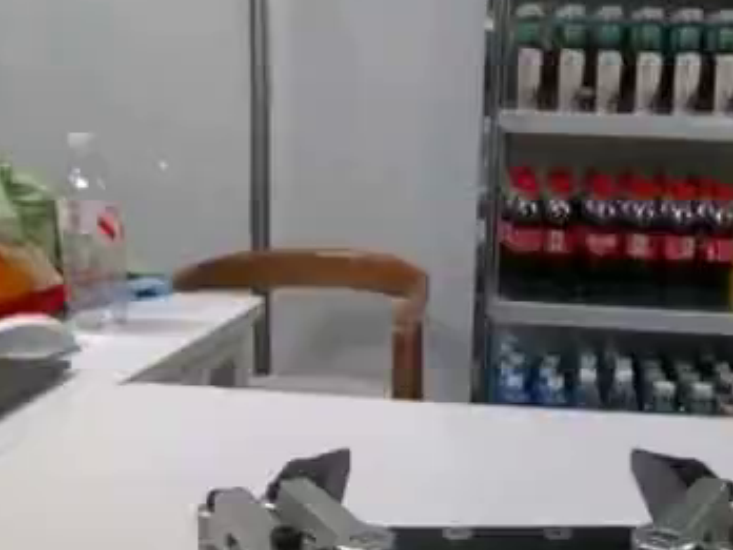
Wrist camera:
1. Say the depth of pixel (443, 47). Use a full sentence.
Judging by eye, pixel (443, 47) is 1.80 m from the camera.
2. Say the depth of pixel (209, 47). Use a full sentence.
Judging by eye, pixel (209, 47) is 1.95 m from the camera.
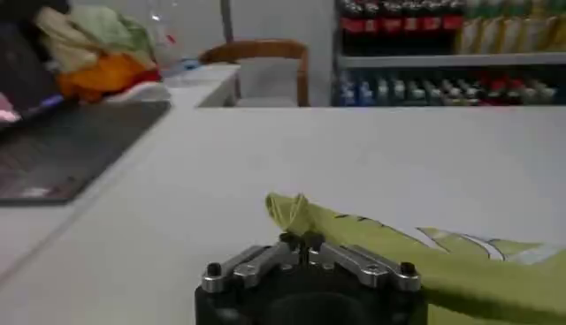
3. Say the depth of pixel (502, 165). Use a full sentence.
Judging by eye, pixel (502, 165) is 0.39 m from the camera.
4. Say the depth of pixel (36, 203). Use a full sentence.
Judging by eye, pixel (36, 203) is 0.37 m from the camera.
